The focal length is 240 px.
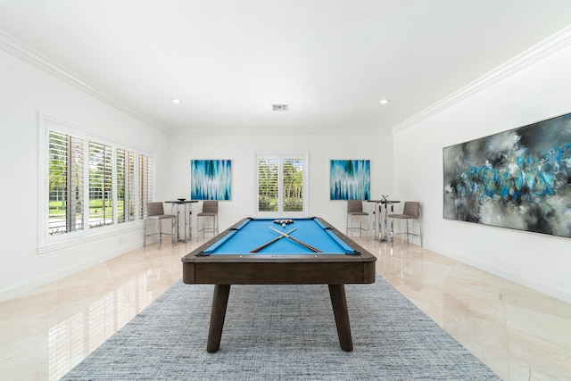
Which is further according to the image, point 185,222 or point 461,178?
point 185,222

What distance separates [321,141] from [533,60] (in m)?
3.90

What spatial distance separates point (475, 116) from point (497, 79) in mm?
558

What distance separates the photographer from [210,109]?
4.54 meters

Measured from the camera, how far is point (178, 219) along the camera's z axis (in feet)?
18.9

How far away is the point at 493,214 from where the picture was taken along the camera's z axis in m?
3.31

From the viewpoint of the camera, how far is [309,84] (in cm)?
348

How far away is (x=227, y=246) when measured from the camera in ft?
6.68

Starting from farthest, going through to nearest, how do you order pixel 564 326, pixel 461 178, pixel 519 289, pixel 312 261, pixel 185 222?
pixel 185 222 > pixel 461 178 > pixel 519 289 > pixel 564 326 > pixel 312 261

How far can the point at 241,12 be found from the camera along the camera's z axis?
2111mm

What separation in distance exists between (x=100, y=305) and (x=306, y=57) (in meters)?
3.49

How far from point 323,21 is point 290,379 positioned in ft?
9.37

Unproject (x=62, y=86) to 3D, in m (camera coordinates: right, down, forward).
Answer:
(-3.03, -1.41, 3.22)

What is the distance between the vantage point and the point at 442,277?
10.6ft

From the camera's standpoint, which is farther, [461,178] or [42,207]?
[461,178]

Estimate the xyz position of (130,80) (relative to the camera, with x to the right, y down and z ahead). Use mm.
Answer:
(-2230, -1581, 3418)

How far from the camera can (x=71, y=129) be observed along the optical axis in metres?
3.38

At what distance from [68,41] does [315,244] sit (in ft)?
11.0

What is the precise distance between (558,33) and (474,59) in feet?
2.21

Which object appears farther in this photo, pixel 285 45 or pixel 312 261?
pixel 285 45

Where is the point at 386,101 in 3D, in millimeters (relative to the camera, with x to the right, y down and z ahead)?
(1791, -1578, 4195)

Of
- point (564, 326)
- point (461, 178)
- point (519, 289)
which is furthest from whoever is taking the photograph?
point (461, 178)

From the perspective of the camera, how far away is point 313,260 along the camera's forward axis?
5.08 feet
